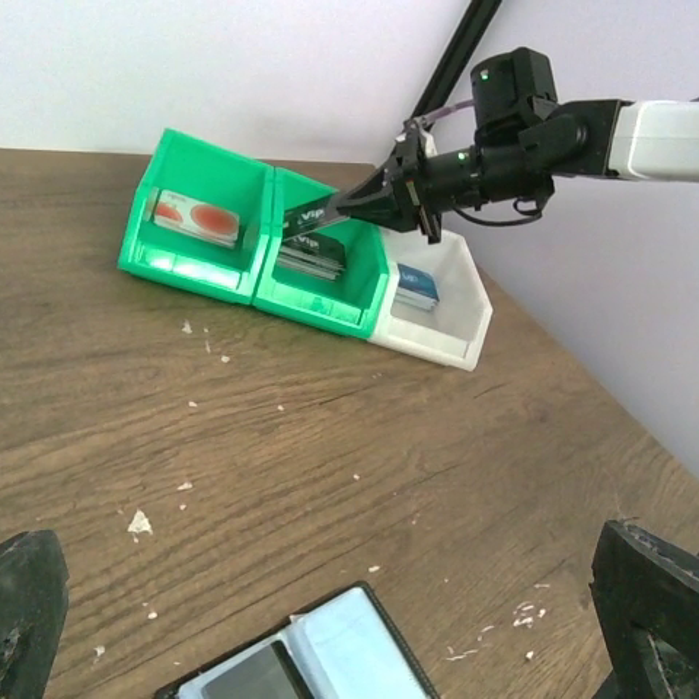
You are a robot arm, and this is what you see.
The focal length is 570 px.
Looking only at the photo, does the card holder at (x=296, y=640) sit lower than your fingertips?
Yes.

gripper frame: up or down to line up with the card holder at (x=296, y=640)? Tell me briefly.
It's down in the gripper's frame.

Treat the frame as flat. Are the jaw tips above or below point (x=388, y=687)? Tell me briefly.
In the frame, the jaw tips are above point (x=388, y=687).

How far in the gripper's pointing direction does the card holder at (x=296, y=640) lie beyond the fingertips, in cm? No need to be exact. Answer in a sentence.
Along the tool axis, the card holder at (x=296, y=640) sits beyond the tool tip by 17 centimeters.

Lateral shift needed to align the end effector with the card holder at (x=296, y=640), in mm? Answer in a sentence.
For the fingers to line up with the card holder at (x=296, y=640), the hand should shift 19 millimeters to the left.

